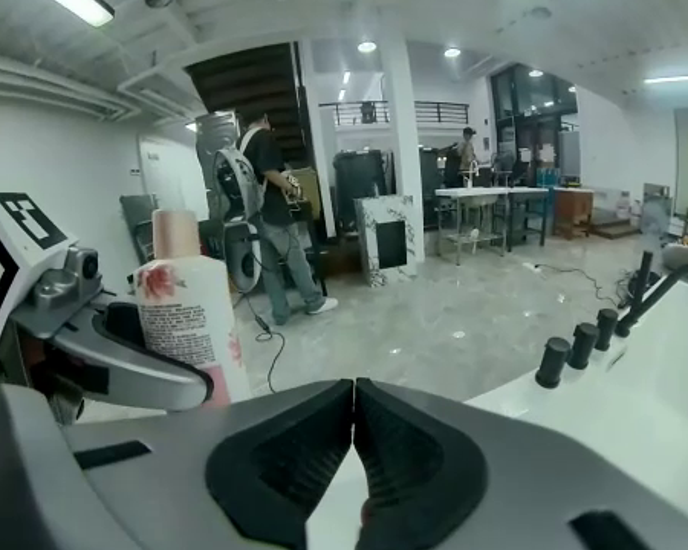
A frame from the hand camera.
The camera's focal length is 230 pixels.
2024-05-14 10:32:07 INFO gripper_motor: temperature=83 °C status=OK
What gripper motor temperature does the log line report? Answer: The log line reports a gripper motor temperature of 83 °C.
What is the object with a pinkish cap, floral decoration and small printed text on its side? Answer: Bottle
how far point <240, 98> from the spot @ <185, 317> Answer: 140.2 inches
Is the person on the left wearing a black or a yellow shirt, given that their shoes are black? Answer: White
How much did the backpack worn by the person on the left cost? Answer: Can't tell from a photo.
